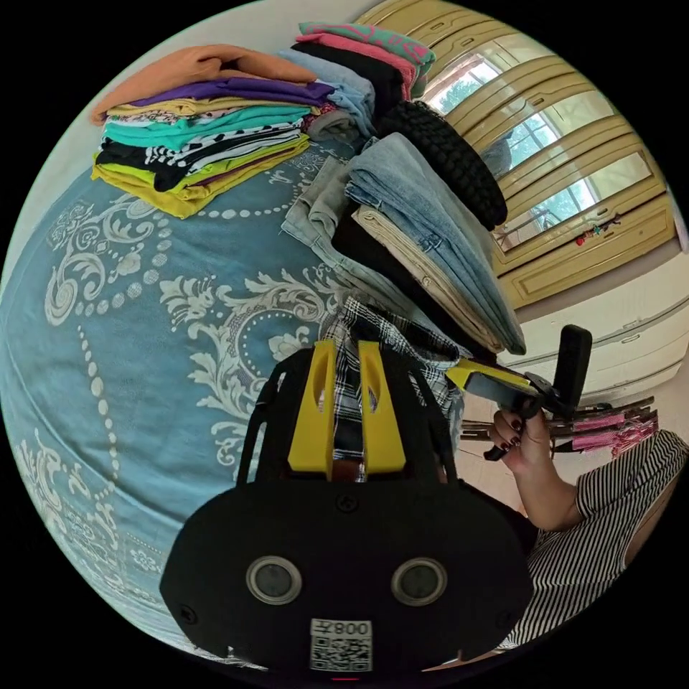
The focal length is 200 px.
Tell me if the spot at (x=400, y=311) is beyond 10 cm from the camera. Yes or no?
yes

